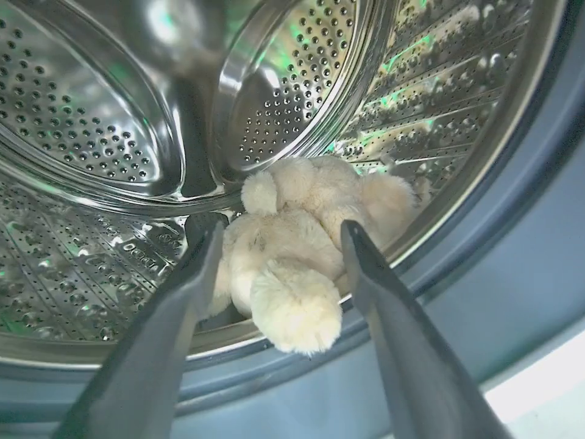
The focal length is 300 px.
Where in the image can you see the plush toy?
(296, 263)

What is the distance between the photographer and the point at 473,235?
0.622ft

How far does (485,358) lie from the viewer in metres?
0.165

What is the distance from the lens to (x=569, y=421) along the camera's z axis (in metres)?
0.201

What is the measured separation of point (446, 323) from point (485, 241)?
0.057m

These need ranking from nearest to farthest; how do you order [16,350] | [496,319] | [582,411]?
[16,350], [496,319], [582,411]

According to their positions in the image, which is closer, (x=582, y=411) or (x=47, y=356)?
(x=47, y=356)

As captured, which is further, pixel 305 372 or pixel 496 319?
pixel 305 372

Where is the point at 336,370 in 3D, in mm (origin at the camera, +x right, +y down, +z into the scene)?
(28, 100, 200)

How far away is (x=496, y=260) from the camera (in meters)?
0.178

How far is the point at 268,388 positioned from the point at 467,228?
0.537 feet

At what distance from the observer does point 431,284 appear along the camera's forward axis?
0.203 m

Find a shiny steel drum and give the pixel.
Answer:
(53, 122)

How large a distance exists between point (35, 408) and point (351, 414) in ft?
0.527

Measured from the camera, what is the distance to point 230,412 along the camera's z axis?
17.9 centimetres

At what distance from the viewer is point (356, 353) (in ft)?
0.665

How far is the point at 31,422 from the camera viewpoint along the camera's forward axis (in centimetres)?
12.2

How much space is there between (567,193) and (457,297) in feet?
0.270

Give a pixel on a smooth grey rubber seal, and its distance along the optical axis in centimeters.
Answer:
(570,214), 14.7 centimeters

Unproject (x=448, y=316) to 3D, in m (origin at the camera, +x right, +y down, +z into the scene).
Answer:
(0.097, 0.060, 0.188)
